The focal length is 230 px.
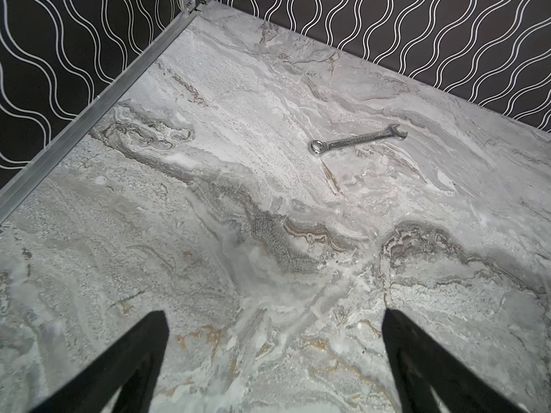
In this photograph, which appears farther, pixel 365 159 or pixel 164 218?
pixel 365 159

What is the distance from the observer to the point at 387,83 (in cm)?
42.3

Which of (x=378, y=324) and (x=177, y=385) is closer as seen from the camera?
(x=177, y=385)

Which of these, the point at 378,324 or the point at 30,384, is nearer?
the point at 30,384

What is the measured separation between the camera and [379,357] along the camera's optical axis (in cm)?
22.7

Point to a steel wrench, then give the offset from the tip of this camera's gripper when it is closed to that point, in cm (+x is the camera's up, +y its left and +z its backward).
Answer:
[357, 138], offset (14.3, -12.5, -24.8)

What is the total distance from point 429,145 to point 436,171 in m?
0.050

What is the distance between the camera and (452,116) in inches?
16.54

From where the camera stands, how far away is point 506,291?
11.19 inches

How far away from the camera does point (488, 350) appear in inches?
9.83

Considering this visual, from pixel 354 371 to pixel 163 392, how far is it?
16.2 centimetres

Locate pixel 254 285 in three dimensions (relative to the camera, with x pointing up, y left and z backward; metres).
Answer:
(-0.072, 0.021, -0.231)

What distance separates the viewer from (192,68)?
0.340 meters

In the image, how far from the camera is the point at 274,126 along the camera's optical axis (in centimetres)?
32.3

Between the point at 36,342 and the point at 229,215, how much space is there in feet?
0.573

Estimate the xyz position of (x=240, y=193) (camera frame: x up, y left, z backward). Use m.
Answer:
(0.016, 0.041, -0.270)

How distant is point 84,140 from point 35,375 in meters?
0.208

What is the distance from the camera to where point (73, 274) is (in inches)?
8.11
